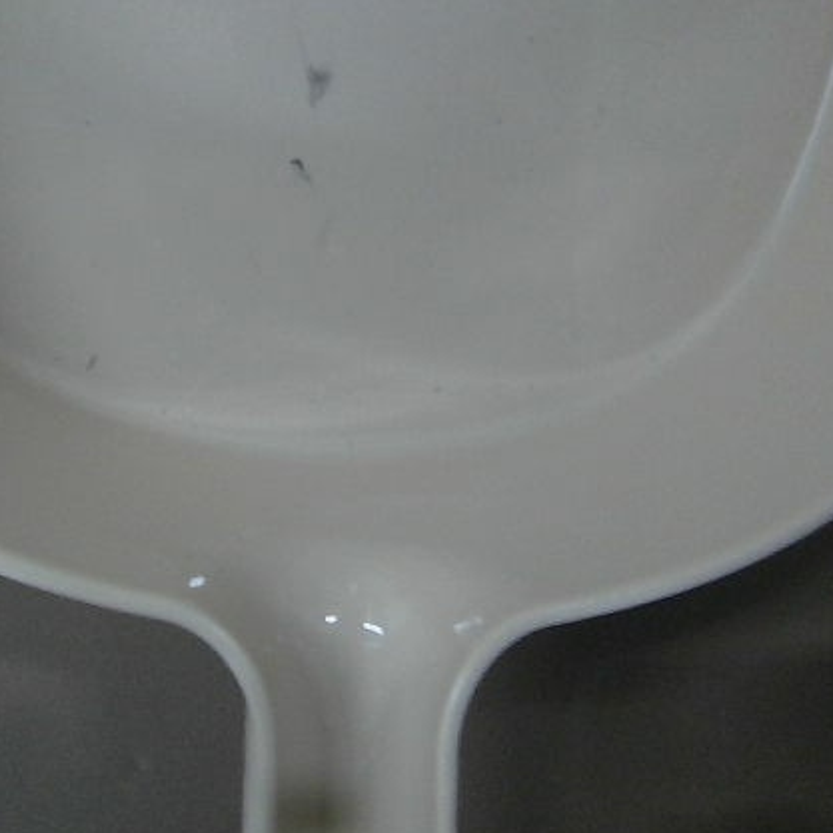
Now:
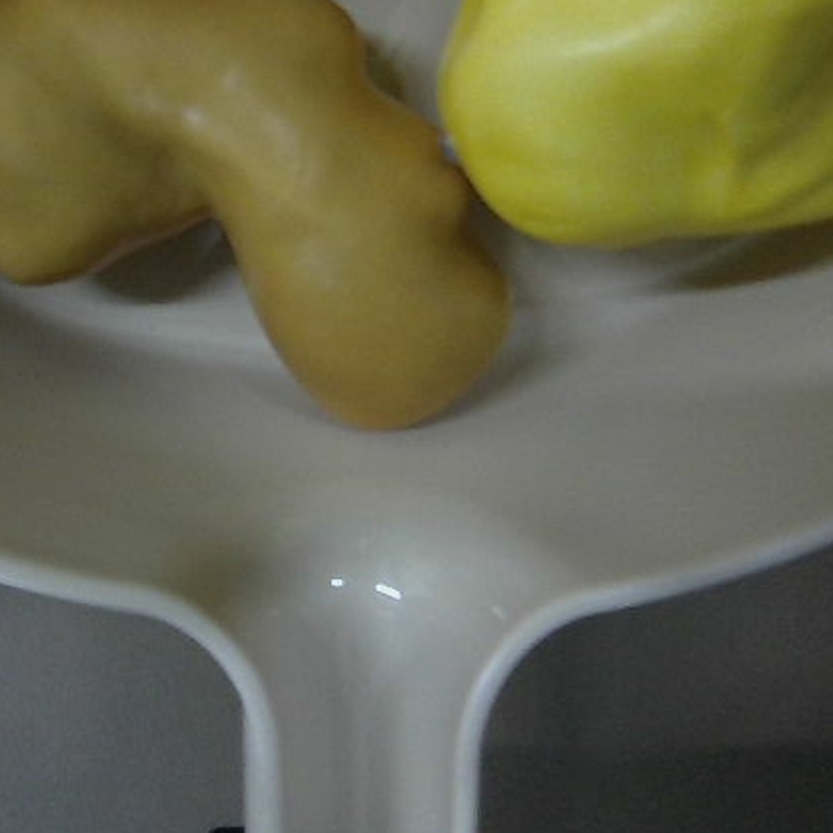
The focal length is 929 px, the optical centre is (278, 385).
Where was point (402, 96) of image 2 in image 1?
out of view
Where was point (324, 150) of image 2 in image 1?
out of view
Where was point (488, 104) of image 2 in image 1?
out of view
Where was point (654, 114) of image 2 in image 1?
out of view
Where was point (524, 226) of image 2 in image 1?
out of view
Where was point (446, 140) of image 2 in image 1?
out of view
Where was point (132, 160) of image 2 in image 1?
out of view
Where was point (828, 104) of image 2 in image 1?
out of view
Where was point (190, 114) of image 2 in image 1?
out of view
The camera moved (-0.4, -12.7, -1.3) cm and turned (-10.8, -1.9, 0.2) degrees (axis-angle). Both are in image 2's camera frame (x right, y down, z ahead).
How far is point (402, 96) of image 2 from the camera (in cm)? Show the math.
Same point in image 1: out of view, so can't triangulate
Estimated depth ≈ 15.9 cm
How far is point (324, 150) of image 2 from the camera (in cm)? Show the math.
Same point in image 1: out of view, so can't triangulate
Estimated depth ≈ 12.8 cm
